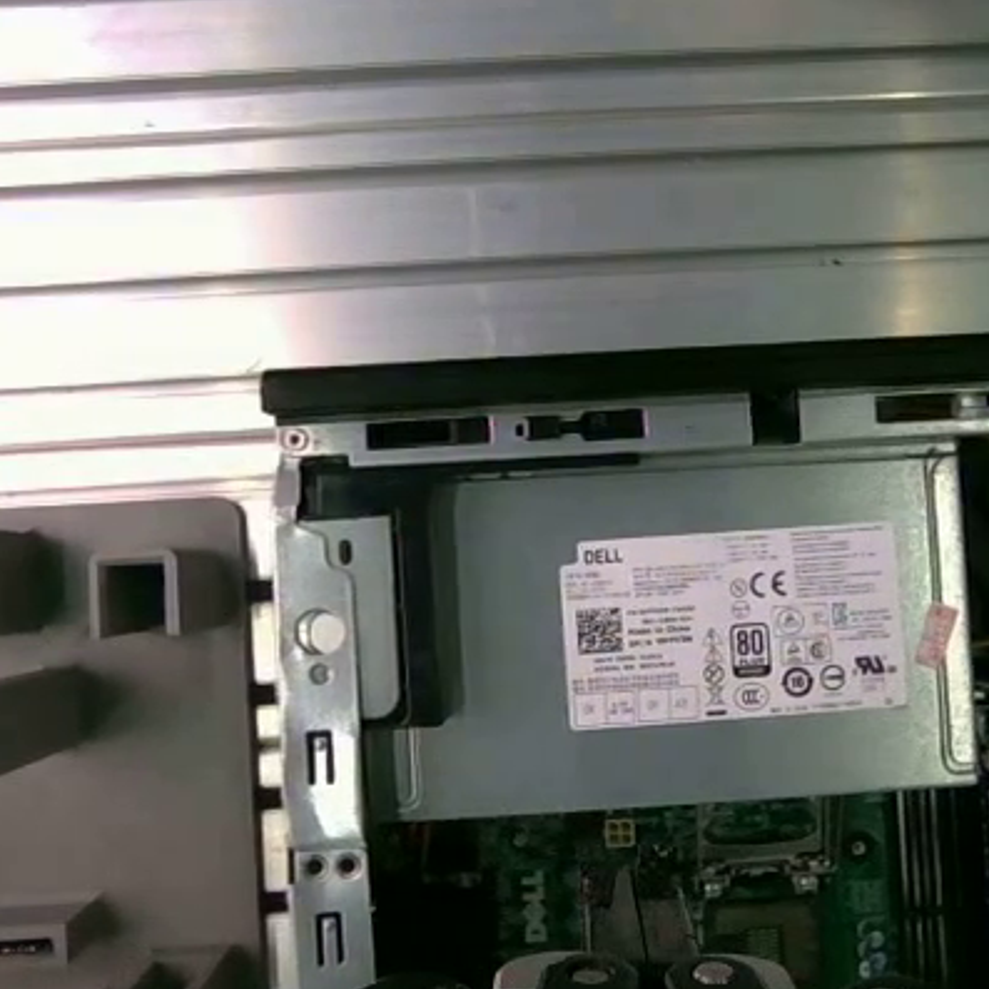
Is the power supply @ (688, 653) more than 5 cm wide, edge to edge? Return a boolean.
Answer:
True
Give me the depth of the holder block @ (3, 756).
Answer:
32.0 cm.
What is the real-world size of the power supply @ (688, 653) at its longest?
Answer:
11.3 cm.
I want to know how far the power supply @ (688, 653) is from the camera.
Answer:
22.5 cm.
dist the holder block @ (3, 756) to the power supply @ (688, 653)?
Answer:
23.8 cm.
